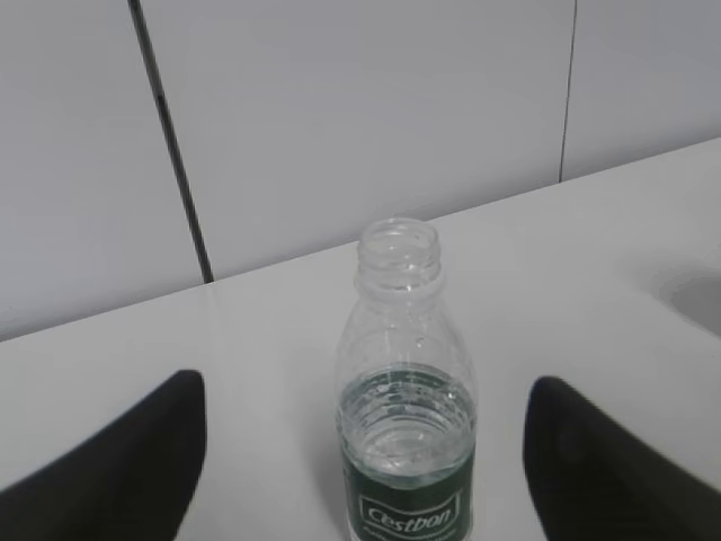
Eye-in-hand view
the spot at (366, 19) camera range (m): 0.450
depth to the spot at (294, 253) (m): 0.523
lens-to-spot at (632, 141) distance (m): 0.656
